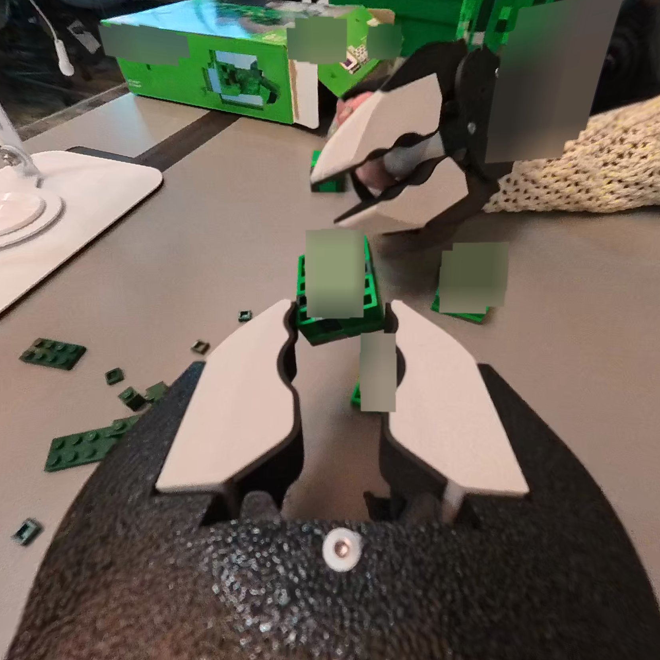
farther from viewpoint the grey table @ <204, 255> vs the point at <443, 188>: the grey table @ <204, 255>
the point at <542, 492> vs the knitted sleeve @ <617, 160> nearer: the point at <542, 492>
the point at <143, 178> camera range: 12.4 inches
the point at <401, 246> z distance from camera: 10.0 inches
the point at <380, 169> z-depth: 8.7 inches
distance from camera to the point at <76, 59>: 99.6 inches
